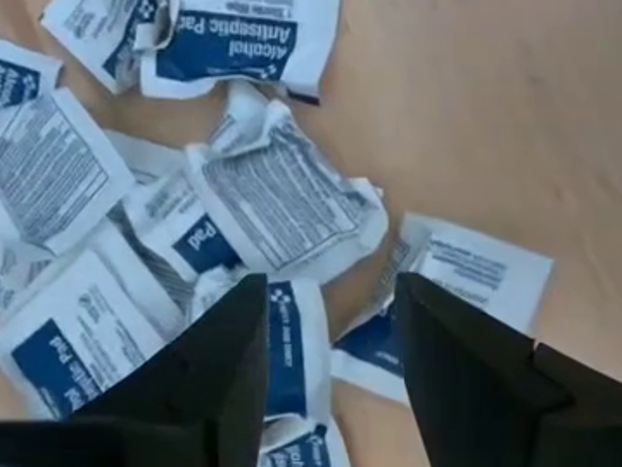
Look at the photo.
(1) From the spot where the gripper fingertips meet, where is the alcohol-pad packet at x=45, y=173? I want three numbers in m, along the camera axes x right, y down, z forward.
Solution: -0.082, -0.030, 0.057
